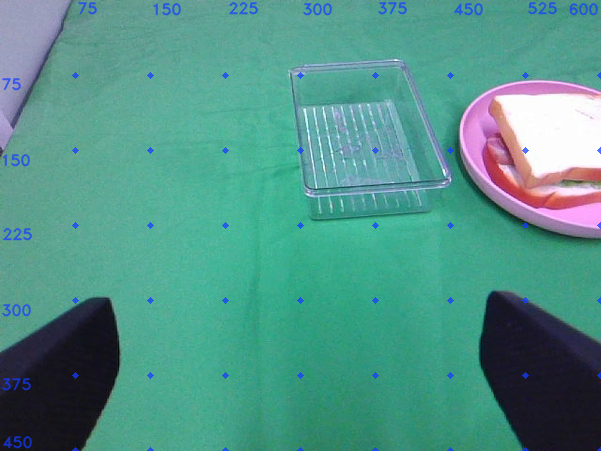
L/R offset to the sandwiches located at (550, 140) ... Right: 25.1 centimetres.
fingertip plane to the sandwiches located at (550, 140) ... 34.3 centimetres.
